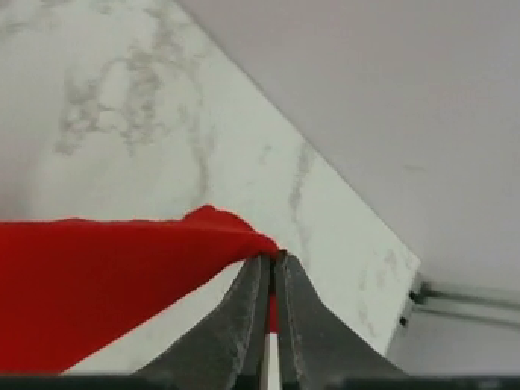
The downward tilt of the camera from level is 49 deg.
